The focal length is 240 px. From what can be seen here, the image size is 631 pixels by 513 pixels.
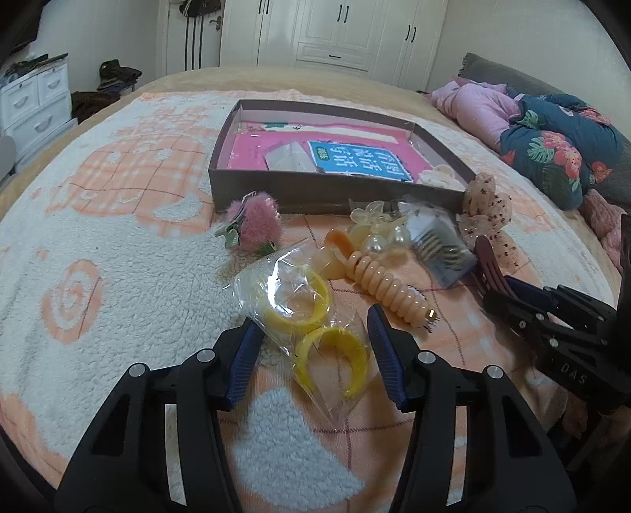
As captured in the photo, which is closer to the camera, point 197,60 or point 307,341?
point 307,341

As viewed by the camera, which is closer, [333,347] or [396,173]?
[333,347]

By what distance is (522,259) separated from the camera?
0.202m

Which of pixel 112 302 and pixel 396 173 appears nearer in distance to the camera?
pixel 112 302

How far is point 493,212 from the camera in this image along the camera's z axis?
0.200m

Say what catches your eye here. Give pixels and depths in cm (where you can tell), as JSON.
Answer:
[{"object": "bagged blue comb", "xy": [442, 247], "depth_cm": 16.2}, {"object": "dark open box", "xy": [316, 193], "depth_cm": 17.9}, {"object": "pearl clip", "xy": [375, 237], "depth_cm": 15.5}, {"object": "pink fluffy clip", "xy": [256, 227], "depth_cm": 13.4}, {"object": "peach spiral hair tie", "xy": [385, 286]}]

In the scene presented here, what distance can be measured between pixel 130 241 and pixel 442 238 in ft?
0.746

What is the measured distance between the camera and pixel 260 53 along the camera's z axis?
5.860 feet

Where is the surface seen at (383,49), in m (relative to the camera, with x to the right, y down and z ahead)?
(0.736, -2.168, 1.853)

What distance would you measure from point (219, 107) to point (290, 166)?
0.293 meters

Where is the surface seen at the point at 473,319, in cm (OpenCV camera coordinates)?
(11.1, 4.7, 13.9)

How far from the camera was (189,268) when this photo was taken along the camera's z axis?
0.132 m

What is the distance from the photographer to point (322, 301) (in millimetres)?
112

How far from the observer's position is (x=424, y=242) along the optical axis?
173 millimetres

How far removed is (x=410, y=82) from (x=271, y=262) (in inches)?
119.59

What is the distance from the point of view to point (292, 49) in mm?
1801

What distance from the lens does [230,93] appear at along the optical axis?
0.468 meters

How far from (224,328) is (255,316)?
2.2 centimetres
